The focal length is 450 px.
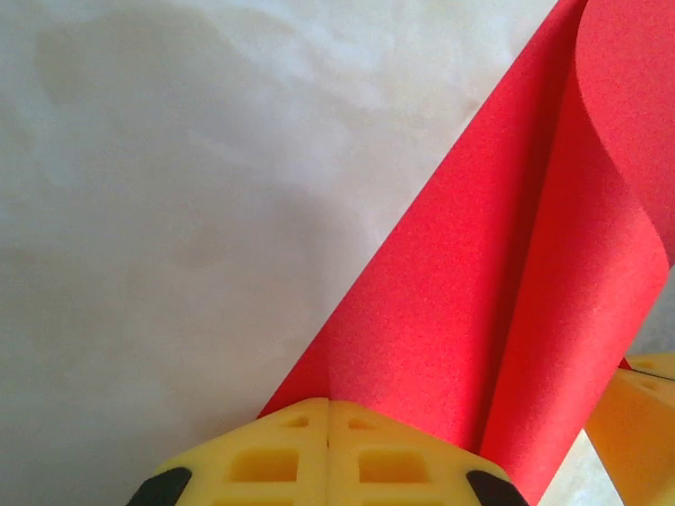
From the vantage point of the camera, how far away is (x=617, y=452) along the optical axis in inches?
4.75

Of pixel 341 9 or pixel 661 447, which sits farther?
pixel 661 447

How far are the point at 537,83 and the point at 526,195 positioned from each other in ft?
0.074

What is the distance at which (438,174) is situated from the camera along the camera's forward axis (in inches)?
3.42

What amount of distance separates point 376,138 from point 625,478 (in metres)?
0.113

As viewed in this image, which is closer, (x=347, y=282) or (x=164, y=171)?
(x=164, y=171)

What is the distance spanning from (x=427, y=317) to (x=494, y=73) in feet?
0.165

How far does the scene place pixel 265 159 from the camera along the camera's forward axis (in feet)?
0.230

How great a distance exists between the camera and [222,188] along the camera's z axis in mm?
68

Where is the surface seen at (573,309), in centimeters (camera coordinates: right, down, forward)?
(4.7, 1.1, 8.9)

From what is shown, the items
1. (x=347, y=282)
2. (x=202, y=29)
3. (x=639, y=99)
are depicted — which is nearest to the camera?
(x=202, y=29)

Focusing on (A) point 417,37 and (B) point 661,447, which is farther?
(B) point 661,447

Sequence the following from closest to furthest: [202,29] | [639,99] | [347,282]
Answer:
[202,29] → [347,282] → [639,99]

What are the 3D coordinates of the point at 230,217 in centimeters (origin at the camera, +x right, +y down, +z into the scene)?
(-1.7, -0.6, 7.0)

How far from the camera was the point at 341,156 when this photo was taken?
76 mm

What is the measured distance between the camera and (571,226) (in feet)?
0.282

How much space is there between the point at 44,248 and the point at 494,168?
0.080 m

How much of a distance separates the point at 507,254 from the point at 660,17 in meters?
0.064

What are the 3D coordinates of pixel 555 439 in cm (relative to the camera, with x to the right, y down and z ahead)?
(5.1, 4.4, 10.4)

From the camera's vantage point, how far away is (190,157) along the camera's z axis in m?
0.065

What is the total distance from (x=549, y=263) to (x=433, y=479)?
0.051 meters

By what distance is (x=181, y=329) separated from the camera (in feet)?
0.238

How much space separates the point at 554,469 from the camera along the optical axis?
0.370 ft
